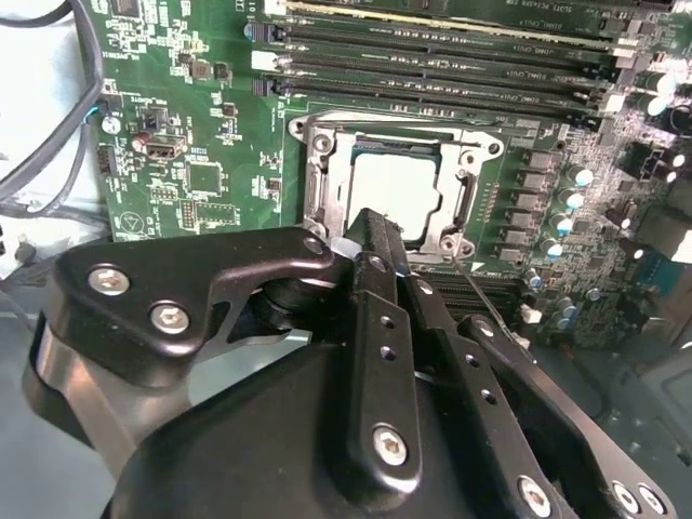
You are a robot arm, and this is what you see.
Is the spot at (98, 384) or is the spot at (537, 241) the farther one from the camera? the spot at (537, 241)
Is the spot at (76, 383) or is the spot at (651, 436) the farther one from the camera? the spot at (651, 436)
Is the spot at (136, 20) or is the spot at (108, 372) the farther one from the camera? the spot at (136, 20)
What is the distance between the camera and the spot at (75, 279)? 67 mm
